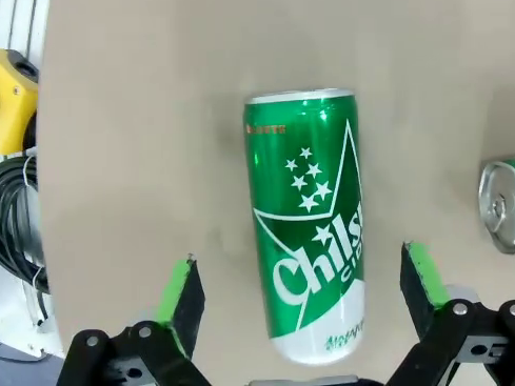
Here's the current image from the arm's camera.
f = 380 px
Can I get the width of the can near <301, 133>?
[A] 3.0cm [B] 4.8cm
[B]
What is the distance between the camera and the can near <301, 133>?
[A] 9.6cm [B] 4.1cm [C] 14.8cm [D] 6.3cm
[C]
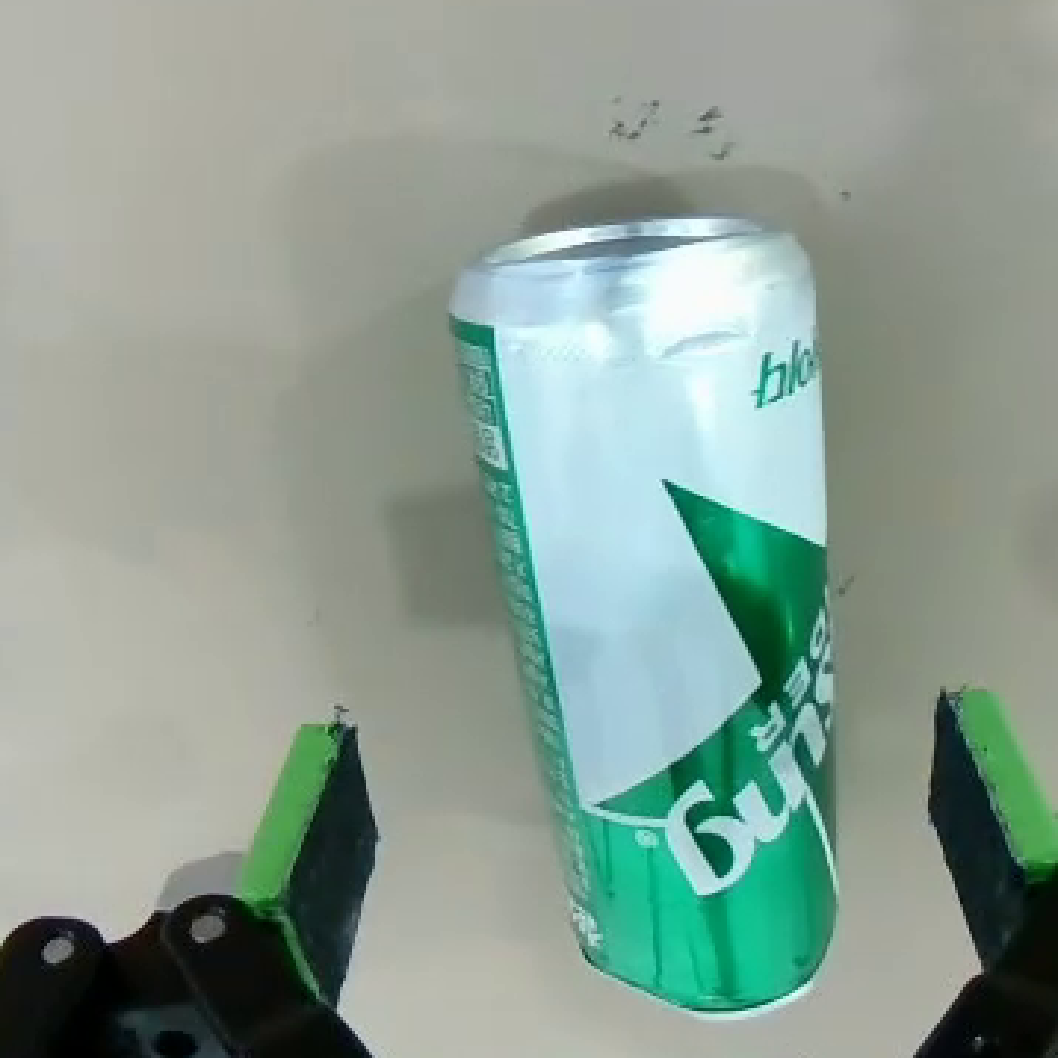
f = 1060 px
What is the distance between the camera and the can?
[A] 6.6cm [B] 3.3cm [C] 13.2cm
[C]
